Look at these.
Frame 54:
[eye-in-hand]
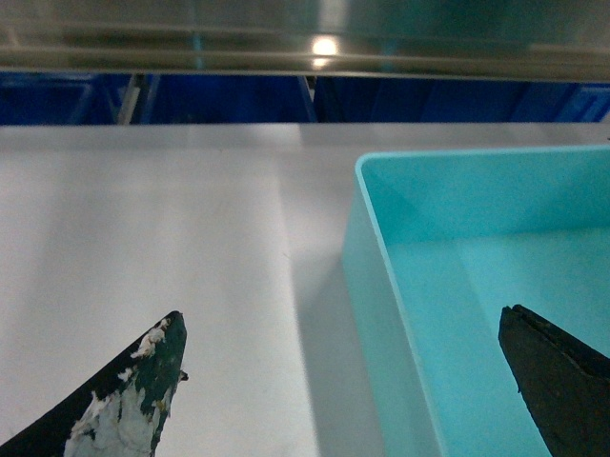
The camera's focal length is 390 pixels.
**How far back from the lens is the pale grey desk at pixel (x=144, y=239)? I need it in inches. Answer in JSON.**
{"estimate_in": 11.6}

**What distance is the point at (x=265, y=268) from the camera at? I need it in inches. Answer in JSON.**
{"estimate_in": 11.4}

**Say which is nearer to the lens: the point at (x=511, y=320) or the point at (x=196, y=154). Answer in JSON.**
{"estimate": "point at (x=511, y=320)"}

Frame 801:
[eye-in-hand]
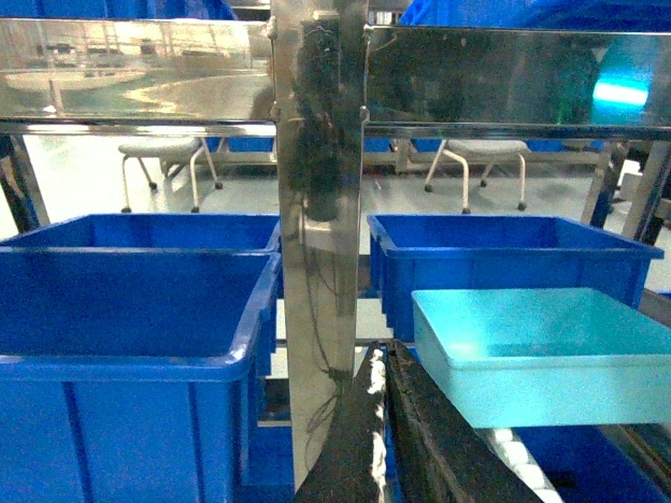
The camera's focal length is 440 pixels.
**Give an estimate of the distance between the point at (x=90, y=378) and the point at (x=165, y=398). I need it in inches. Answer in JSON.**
{"estimate_in": 2.2}

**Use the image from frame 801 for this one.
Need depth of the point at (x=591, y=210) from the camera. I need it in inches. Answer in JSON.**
{"estimate_in": 39.6}

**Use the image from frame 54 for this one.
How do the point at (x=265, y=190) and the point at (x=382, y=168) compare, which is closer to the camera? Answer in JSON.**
{"estimate": "point at (x=382, y=168)"}

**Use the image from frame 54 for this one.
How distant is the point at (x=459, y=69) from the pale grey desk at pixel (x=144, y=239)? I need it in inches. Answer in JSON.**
{"estimate_in": 11.4}

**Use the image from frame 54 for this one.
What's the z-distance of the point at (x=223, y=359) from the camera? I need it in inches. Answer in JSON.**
{"estimate_in": 9.9}

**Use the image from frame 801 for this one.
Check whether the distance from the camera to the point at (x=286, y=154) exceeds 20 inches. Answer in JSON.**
{"estimate": false}

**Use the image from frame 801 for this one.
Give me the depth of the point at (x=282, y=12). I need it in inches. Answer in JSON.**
{"estimate_in": 6.6}

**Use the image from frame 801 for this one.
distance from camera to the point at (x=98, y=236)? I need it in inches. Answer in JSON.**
{"estimate_in": 39.4}

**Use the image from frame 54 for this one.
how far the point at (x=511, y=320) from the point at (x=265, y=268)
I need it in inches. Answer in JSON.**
{"estimate_in": 8.4}

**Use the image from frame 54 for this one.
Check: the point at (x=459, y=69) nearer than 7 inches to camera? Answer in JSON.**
{"estimate": false}

